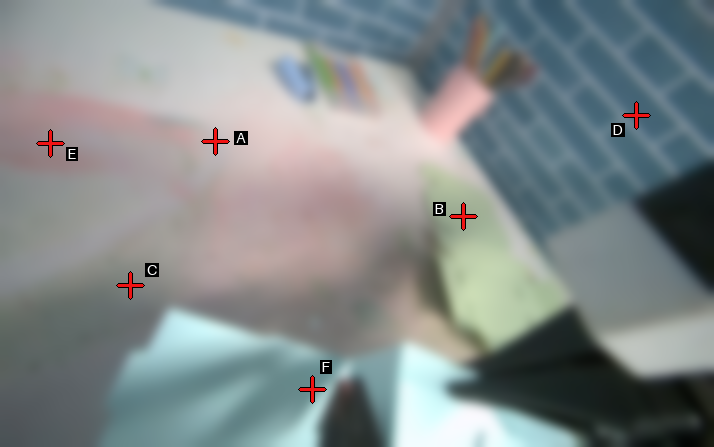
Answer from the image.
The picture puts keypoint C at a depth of 0.175 meters.
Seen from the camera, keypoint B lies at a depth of 0.437 meters.
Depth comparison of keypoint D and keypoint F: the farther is keypoint D.
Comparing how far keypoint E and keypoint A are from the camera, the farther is keypoint A.
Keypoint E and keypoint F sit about 0.258 meters from each other.
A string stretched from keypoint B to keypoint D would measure 0.356 meters.
